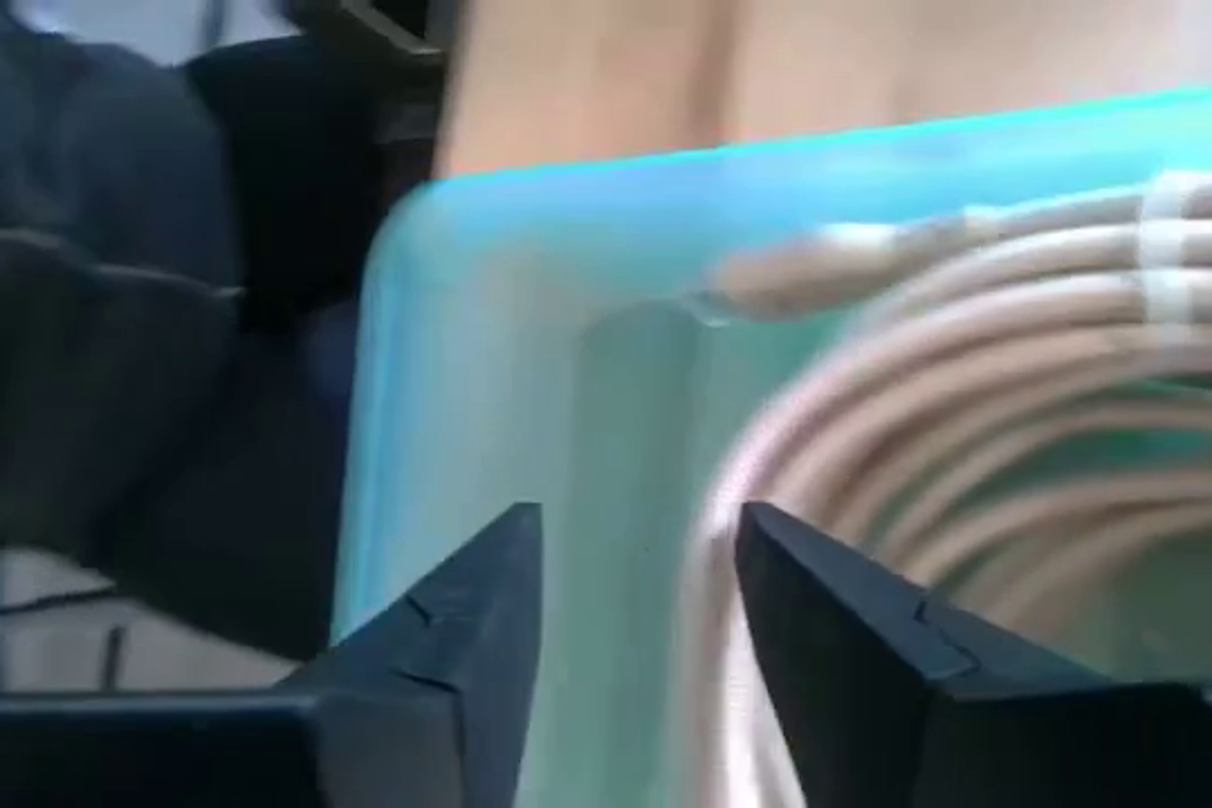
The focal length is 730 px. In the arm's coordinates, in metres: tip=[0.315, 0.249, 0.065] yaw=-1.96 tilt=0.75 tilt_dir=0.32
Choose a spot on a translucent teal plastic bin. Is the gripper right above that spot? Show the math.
Translucent teal plastic bin: pixel (559, 393)
Where the gripper would land: (786, 534)
Error right in the picture ~ -0.059 m
Error up in the picture ~ 0.038 m
Picture right, in the arm's axes = (cos(yaw), sin(yaw)) = (cos(-1.96), sin(-1.96)) = (-0.379, -0.925)
Picture up, in the arm's axes = (-sin(yaw), cos(yaw)) = (0.925, -0.379)
Move = error right * picture right + error up * picture up = -0.059 * (-0.379, -0.925) + 0.038 * (0.925, -0.379) = (0.058, 0.040) m
New position = tip + move = (0.315, 0.249) + (0.058, 0.040) = (0.373, 0.289) m
Distance to move = sqrt(0.058**2 + 0.040**2) = 0.070 m
Lined up (within 0.02 m)? 0.070 >= 0.02, so no
